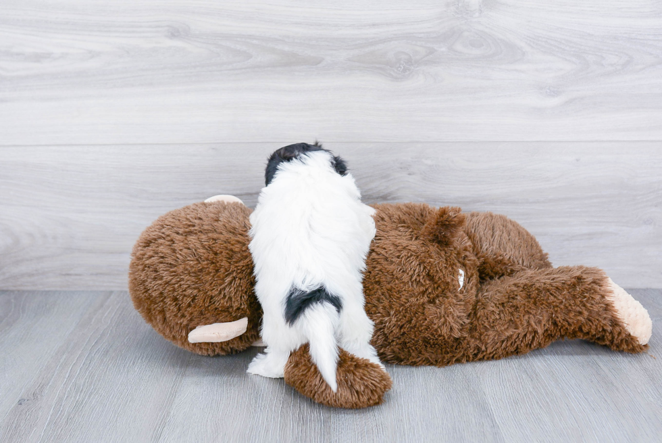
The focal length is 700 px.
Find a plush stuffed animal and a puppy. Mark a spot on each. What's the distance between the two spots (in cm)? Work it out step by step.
Plush stuffed animal: pixel (404, 293), depth ≈ 82.9 cm
Puppy: pixel (311, 262), depth ≈ 76.0 cm
Difference across the image ≈ 11.7 cm
Depth difference = 82.9 - 76.0 = 6.9 cm
Distance = √(difference across the image² + depth difference²) = √(11.7² + 6.9²) = 13.6 cm
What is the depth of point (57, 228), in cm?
104.3
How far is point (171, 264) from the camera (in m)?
0.829
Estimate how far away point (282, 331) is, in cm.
77.7
